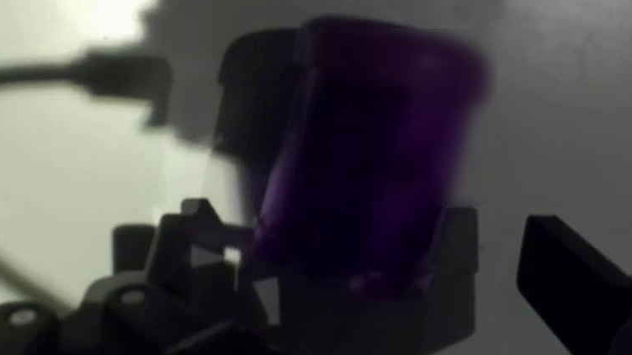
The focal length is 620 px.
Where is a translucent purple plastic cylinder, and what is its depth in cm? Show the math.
Position in the image: (364, 148)
Edge pixels: (338, 282), (399, 25)
Apparent size = sqrt((399 - 338)^2 + (282 - 25)^2) = 264 px
True size ≈ 5.8 cm
Distance from the camera = focal length * true size / apparent size = 620 * 5.8 / 264 = 13.6 cm
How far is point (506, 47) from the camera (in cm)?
17.1
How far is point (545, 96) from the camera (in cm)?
17.4
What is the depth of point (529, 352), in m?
0.190
